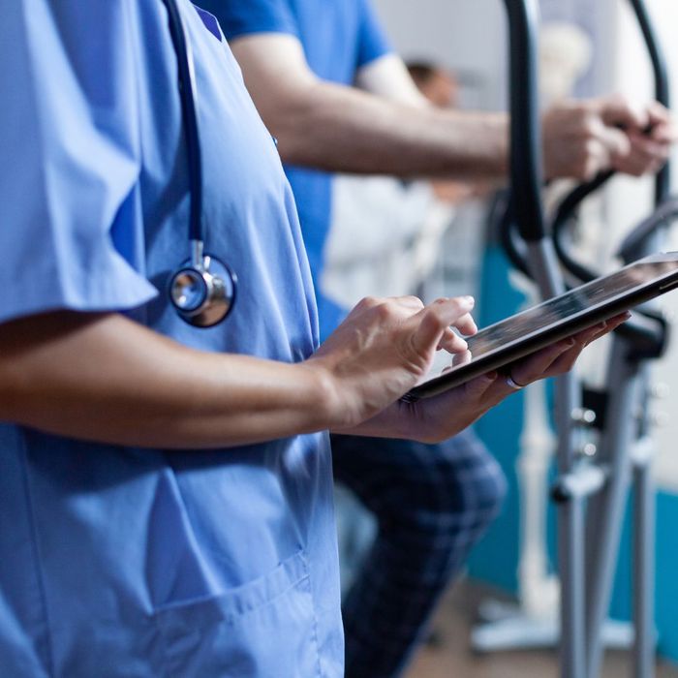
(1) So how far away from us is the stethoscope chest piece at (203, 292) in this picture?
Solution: The stethoscope chest piece at (203, 292) appears at a camera distance of 104.9 cm.
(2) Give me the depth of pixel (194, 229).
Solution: Pixel (194, 229) is at a depth of 105.0 cm.
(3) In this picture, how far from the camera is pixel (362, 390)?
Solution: The depth of pixel (362, 390) is 106.0 cm.
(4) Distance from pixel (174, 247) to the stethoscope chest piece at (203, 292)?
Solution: Measured in 3D, the distance from the stethoscope chest piece at (203, 292) to pixel (174, 247) is 4.2 cm.
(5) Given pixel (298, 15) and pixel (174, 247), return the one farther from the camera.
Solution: In this photo, of pixel (298, 15) and pixel (174, 247), the more distant one is pixel (298, 15).
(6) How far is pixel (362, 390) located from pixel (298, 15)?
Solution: A straight line from pixel (362, 390) to pixel (298, 15) would be 59.9 cm long.
